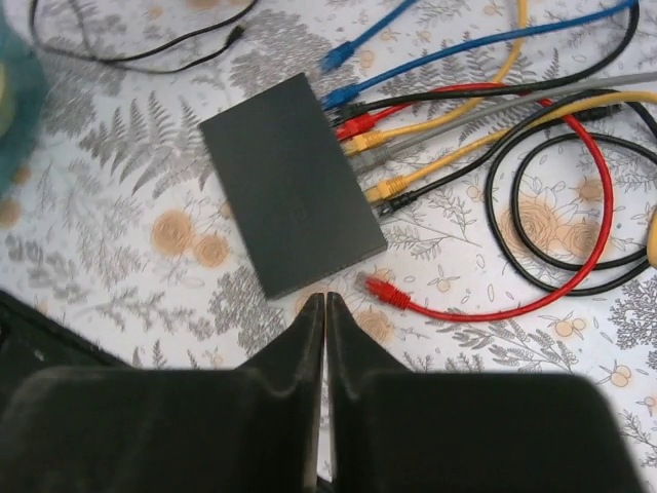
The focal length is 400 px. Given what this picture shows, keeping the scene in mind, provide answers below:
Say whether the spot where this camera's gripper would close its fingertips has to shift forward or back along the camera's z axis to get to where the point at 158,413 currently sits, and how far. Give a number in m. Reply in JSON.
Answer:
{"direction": "back", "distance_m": 0.117}

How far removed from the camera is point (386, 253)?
0.316m

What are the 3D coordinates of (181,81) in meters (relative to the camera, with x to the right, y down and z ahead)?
(-0.137, -0.157, 0.371)

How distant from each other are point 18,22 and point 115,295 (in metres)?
0.315

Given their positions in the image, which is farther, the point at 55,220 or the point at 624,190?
the point at 55,220

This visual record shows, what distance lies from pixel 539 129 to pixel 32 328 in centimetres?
46.2

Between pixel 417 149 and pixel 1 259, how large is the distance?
1.280 feet

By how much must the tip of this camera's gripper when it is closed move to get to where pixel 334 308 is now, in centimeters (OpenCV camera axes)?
(0.3, -0.1, -2.2)

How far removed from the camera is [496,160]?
1.007 ft

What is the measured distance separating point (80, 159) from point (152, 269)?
134 millimetres

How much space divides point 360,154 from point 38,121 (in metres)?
0.322

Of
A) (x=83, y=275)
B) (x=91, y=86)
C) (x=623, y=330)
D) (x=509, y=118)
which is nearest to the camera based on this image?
(x=623, y=330)

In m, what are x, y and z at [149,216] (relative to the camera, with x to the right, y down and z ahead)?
(-0.158, -0.031, 0.354)

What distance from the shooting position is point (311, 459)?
0.261ft

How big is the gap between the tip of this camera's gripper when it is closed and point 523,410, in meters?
0.118

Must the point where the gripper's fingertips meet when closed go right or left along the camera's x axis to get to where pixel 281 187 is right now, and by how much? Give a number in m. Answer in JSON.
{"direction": "left", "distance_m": 0.035}

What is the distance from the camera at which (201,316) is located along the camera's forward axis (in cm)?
33.1

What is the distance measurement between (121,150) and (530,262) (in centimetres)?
36.3

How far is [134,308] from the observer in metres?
0.342

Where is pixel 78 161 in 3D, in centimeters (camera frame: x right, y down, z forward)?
(-23.5, -8.4, 37.5)

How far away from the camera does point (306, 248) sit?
0.301m

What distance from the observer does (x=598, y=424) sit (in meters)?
0.032

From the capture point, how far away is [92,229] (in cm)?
36.1

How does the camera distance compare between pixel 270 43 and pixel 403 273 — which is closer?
pixel 403 273

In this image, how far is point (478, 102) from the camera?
32.0cm

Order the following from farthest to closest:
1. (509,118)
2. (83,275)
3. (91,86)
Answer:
(91,86) → (83,275) → (509,118)

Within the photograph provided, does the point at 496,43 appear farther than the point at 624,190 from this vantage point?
Yes
